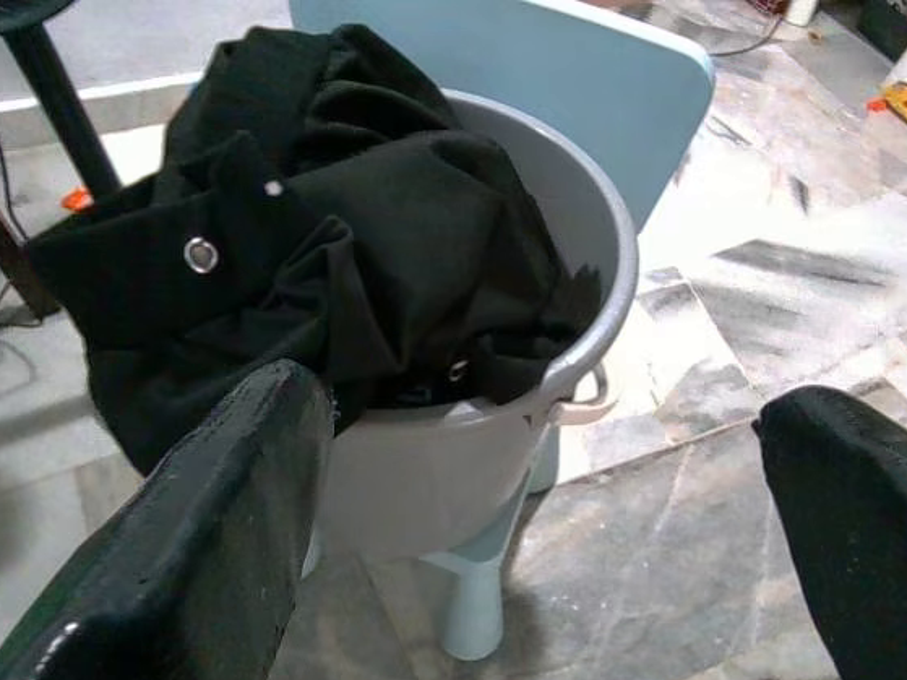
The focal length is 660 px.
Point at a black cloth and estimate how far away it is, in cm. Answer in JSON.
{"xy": [390, 258], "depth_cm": 28.6}
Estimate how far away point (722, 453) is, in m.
1.038
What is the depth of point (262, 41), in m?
0.392
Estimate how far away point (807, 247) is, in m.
1.322
